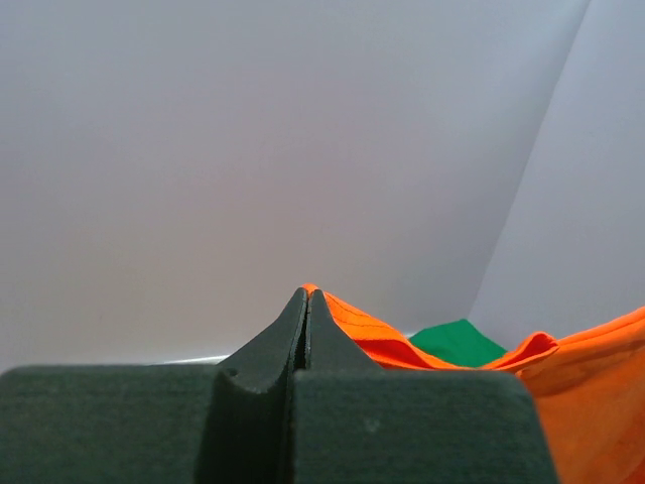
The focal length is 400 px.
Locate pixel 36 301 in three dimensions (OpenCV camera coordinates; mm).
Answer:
(-525, 100, 710)

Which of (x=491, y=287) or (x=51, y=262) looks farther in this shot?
(x=491, y=287)

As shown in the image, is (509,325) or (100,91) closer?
(100,91)

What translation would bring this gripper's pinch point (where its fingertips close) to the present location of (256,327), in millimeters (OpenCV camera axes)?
(-154, 168, 771)

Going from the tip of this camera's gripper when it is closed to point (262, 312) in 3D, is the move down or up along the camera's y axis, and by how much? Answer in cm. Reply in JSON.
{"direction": "down", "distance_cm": 13.1}

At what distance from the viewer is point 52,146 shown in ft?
2.022

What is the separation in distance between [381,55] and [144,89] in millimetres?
432

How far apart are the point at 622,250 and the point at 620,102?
31.4cm

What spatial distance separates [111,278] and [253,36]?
1.668 feet

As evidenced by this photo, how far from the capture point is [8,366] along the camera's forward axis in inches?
29.21

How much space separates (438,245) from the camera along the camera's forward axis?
1.027 m

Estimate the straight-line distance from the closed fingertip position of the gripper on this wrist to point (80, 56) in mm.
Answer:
636

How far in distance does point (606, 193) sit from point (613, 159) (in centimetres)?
7.1

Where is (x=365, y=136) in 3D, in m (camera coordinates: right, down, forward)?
(0.083, -0.227, 0.814)

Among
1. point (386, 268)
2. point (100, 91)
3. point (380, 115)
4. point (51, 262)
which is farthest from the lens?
point (386, 268)

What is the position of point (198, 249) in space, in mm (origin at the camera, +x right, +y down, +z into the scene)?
(-253, 5, 783)

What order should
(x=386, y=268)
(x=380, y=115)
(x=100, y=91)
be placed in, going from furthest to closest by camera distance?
1. (x=386, y=268)
2. (x=380, y=115)
3. (x=100, y=91)

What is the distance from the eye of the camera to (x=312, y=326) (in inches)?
4.06

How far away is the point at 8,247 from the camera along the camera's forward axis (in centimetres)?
65.4

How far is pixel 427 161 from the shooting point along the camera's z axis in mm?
900

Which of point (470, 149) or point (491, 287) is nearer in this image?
point (470, 149)

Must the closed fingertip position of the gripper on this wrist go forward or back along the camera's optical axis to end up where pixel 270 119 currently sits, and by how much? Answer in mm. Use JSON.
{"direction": "forward", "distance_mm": 577}

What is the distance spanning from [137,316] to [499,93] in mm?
925

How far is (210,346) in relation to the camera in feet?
2.929

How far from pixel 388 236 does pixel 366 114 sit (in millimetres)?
297

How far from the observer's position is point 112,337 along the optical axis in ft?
2.607

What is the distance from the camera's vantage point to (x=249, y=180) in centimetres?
76.2
